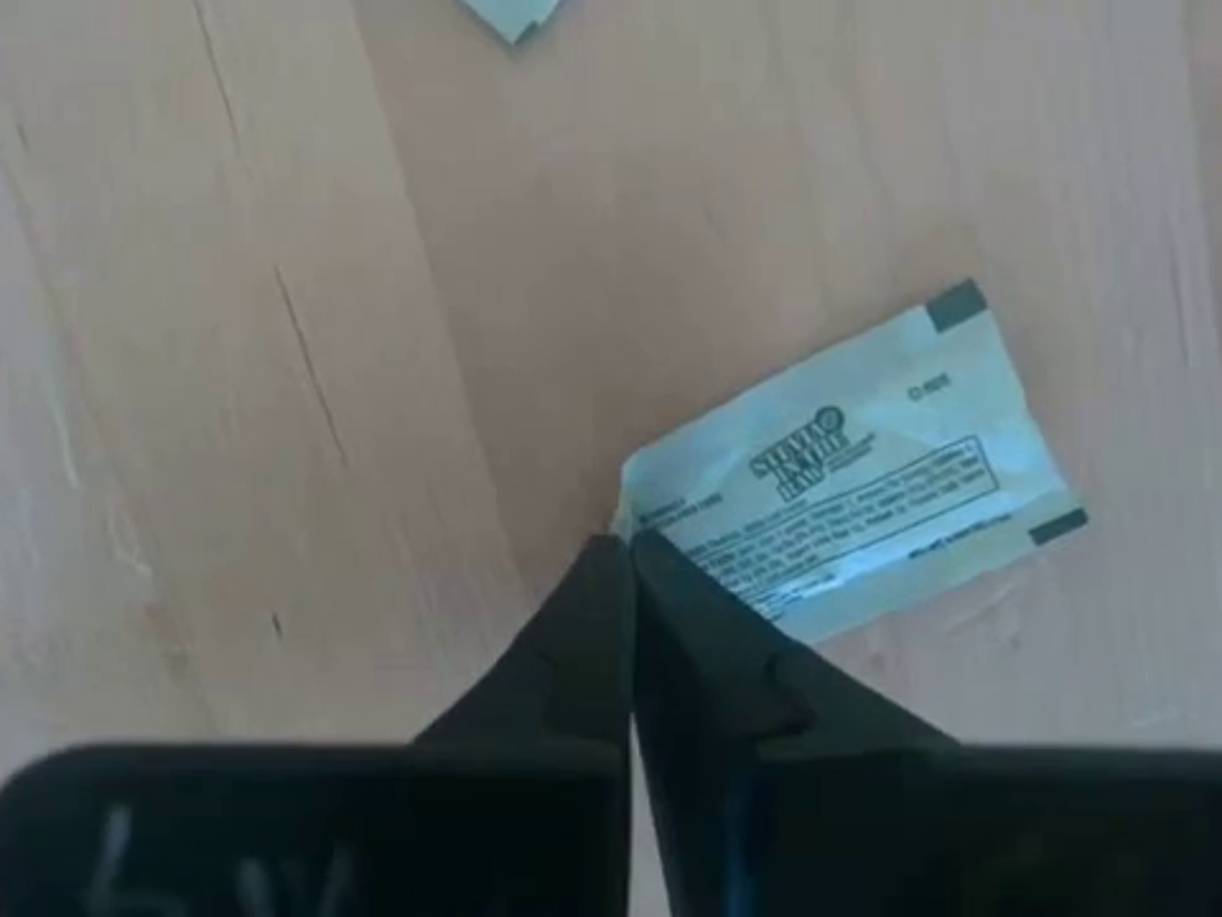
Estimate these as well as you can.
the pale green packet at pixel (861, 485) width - 4.2 cm.
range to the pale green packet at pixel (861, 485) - 9.7 cm.
